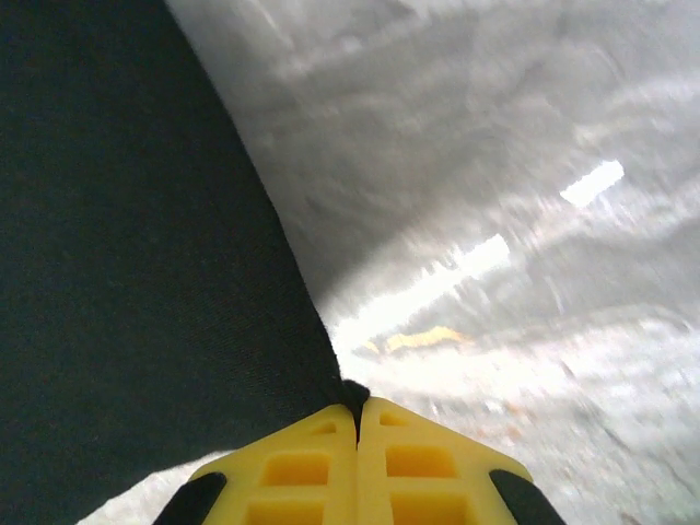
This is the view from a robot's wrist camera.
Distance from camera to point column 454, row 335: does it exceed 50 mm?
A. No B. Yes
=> B. Yes
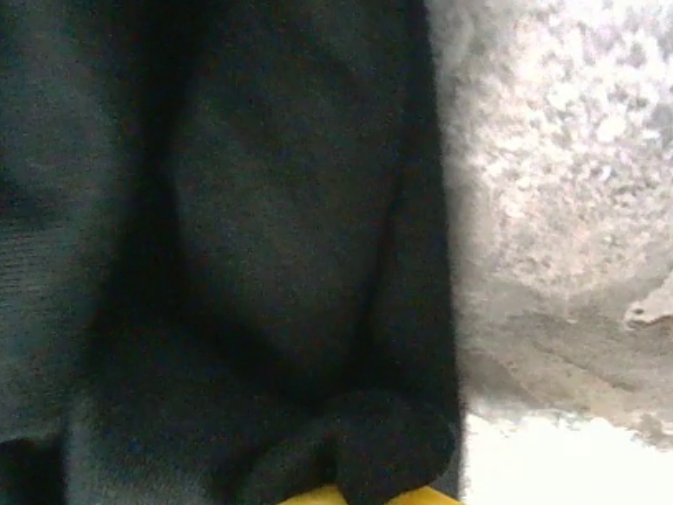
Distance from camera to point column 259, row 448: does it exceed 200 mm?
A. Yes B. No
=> B. No
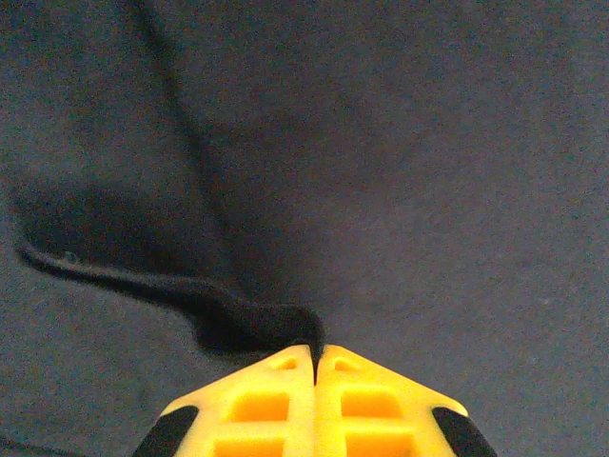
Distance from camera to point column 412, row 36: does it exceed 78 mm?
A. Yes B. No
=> A. Yes
